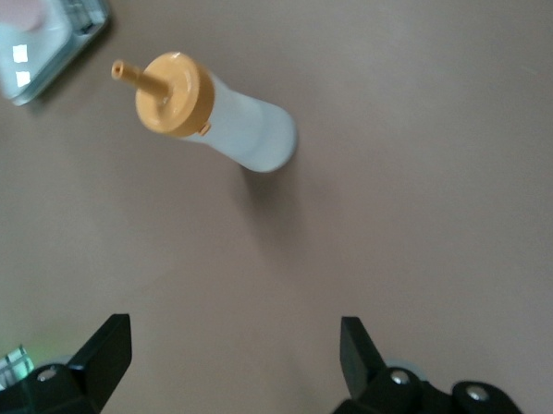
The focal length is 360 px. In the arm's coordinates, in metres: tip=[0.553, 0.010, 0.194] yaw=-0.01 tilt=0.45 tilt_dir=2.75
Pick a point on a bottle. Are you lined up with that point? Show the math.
Bottle: at (184, 103)
Where the gripper would land: (330, 265)
Offset right in the picture ≈ -0.054 m
Offset up in the picture ≈ 0.118 m
Picture right, in the arm's axes = (cos(yaw), sin(yaw)) = (cos(-0.01), sin(-0.01)) = (1.000, -0.010)
Picture up, in the arm's axes = (-sin(yaw), cos(yaw)) = (0.010, 1.000)
Move = offset right × picture right + offset up × picture up = -0.054 × (1.000, -0.010) + 0.118 × (0.010, 1.000) = (-0.053, 0.119) m
New position = tip + move = (0.553, 0.010) + (-0.053, 0.119) = (0.500, 0.129) m
Length of the move = √((-0.053)² + 0.119²) = 0.130 m
Lined up (within 0.02 m)? 0.130 ≥ 0.02, so no
